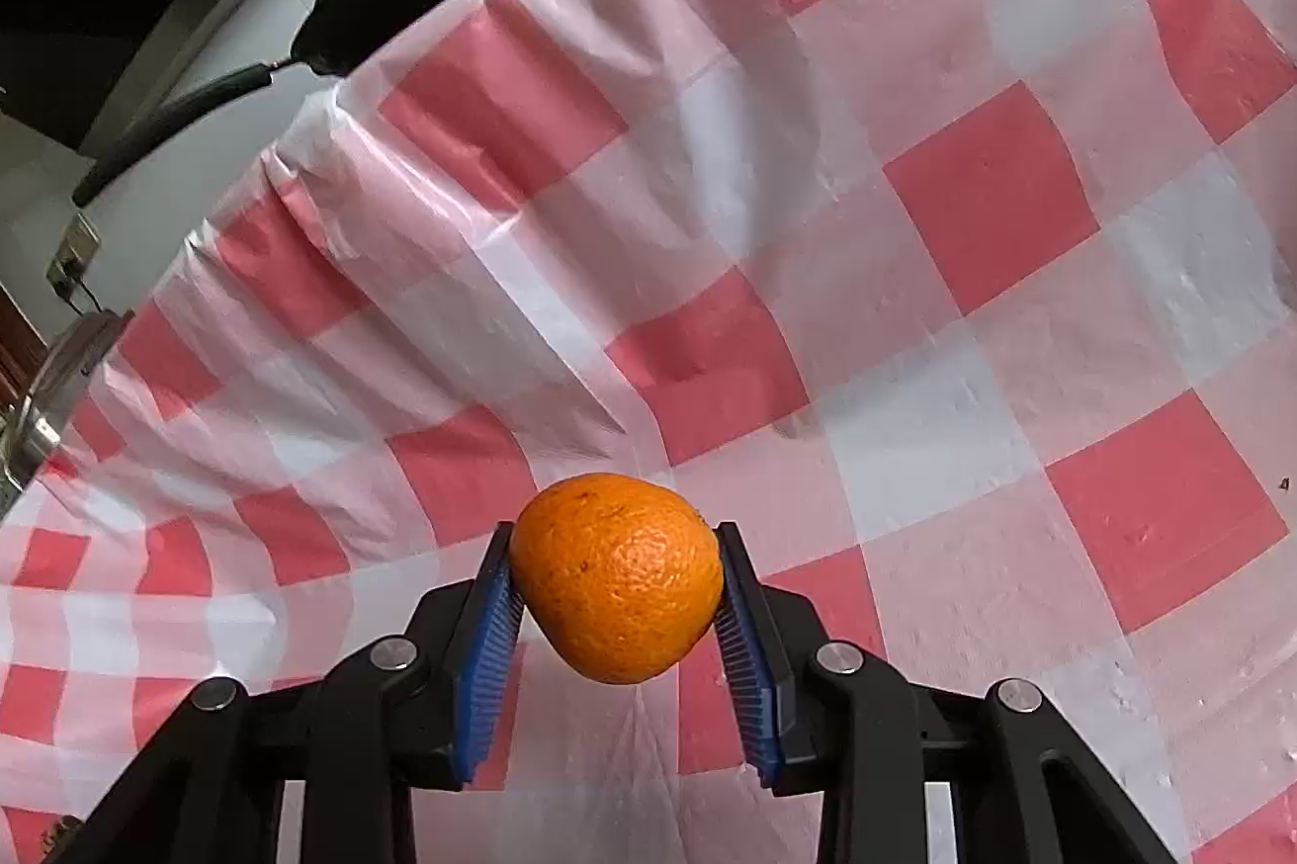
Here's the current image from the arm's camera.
Which direction, right or left, gets the orange fruit at column 615, row 562 over to the red-and-white checked plastic cloth at column 922, row 188?
a) left
b) right
=> b
Looking at the frame, which way is the orange fruit at column 615, row 562 from the red-and-white checked plastic cloth at column 922, row 188, up or down?
a) up
b) down
=> b
To be at the red-and-white checked plastic cloth at column 922, row 188, must the orange fruit at column 615, row 562 go farther from the camera or closer to it?
a) farther
b) closer
=> a
From this view, does the orange fruit at column 615, row 562 appear wider than 5.6 cm?
a) Yes
b) No
=> b
